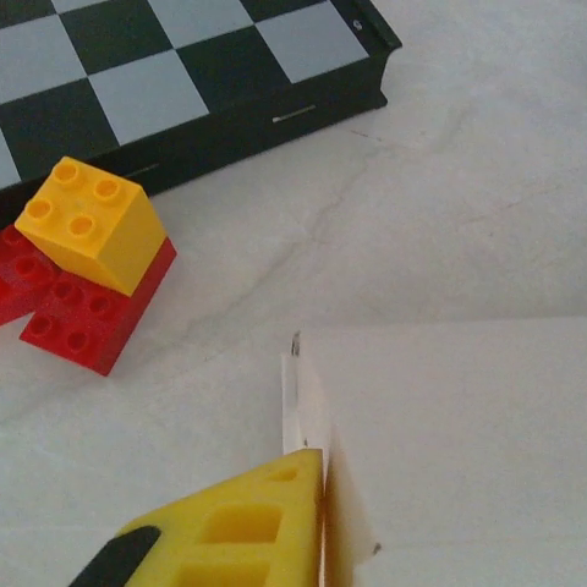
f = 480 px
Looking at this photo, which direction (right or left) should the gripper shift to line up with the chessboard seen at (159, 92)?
Left.
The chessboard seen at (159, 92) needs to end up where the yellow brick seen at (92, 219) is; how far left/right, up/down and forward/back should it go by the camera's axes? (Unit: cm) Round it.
Left: 1 centimeter, then down: 6 centimeters, then back: 5 centimeters.
